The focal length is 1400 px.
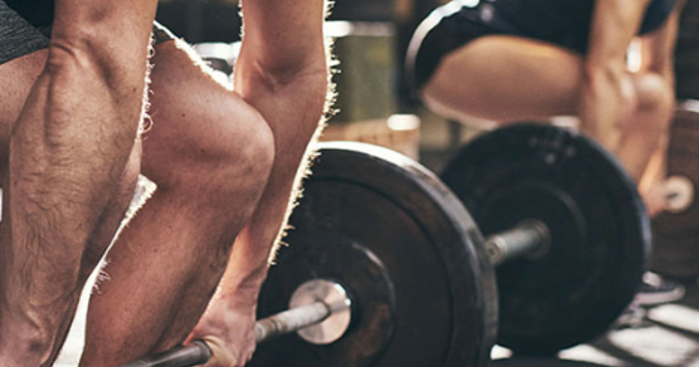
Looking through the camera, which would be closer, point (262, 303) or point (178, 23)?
point (262, 303)

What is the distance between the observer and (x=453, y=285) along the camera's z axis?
1763 mm

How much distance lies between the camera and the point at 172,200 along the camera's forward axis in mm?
1392

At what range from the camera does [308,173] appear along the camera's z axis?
73.2 inches

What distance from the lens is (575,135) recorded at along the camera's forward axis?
250cm

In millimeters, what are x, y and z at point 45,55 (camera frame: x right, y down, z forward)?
(-273, -115, 1248)

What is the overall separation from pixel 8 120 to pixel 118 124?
14 centimetres

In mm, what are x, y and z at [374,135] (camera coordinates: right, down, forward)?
(100, -197, 5687)

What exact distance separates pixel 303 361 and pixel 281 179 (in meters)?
0.32

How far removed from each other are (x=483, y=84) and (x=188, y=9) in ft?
16.9

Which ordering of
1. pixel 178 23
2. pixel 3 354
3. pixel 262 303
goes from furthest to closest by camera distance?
pixel 178 23
pixel 262 303
pixel 3 354

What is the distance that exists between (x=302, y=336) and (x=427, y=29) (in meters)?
1.53

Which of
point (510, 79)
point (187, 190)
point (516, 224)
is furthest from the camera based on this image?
point (510, 79)

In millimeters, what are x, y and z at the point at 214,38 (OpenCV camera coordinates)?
(-899, -968, 9269)

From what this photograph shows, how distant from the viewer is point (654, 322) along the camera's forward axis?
300 centimetres

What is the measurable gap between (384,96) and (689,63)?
4.95 feet

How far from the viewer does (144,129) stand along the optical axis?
1.38 metres

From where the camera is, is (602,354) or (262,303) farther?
(602,354)

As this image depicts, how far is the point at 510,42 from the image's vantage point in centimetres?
303

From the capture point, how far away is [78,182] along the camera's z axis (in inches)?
43.2

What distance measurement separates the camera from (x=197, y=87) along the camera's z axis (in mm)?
1374

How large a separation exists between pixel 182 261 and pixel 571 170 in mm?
1260

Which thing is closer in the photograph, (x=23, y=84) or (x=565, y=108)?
(x=23, y=84)
